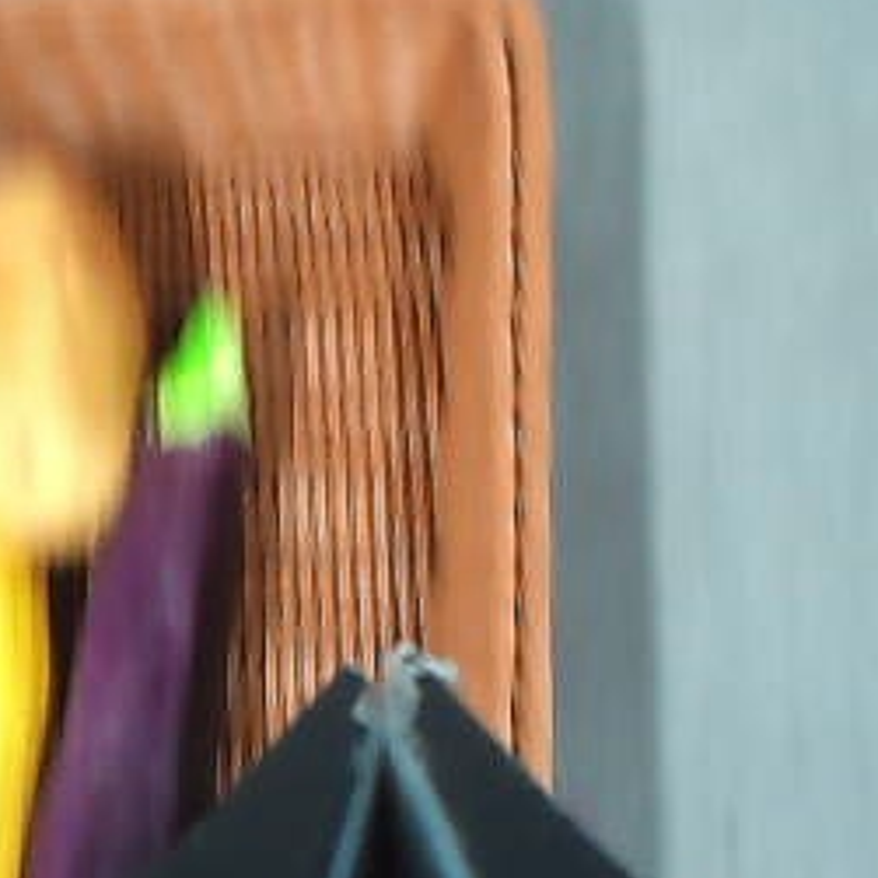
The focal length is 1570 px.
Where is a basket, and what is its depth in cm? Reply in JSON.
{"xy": [309, 120], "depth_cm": 42.8}
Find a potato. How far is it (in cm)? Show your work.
Position in the image: (19, 313)
Edges: (22, 159), (22, 547)
Apparent span = 547 - 159 = 388 px
Physical span ~ 9.7 cm
Distance from the camera = focal length * physical span / apparent span = 1570 * 9.7 / 388 = 39.2 cm
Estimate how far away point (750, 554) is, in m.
0.401
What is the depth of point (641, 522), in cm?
40.8
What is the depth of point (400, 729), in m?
0.114
